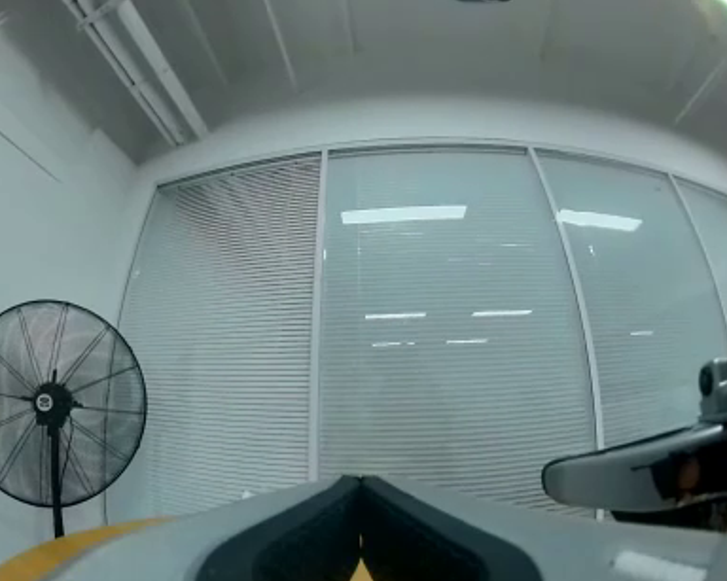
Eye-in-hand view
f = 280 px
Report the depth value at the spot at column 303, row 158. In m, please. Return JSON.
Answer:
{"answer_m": 1.49}
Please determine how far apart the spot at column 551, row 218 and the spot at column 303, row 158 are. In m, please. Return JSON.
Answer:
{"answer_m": 1.28}
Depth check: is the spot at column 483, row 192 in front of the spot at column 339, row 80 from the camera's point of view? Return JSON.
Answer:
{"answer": true}
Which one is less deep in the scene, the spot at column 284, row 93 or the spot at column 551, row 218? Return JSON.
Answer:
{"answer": "spot at column 551, row 218"}
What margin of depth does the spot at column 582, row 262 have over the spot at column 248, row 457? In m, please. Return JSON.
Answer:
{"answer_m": 0.22}
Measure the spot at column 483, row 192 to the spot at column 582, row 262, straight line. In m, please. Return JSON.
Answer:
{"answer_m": 0.56}
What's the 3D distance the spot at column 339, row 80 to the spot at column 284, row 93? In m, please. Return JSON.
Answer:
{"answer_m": 0.37}
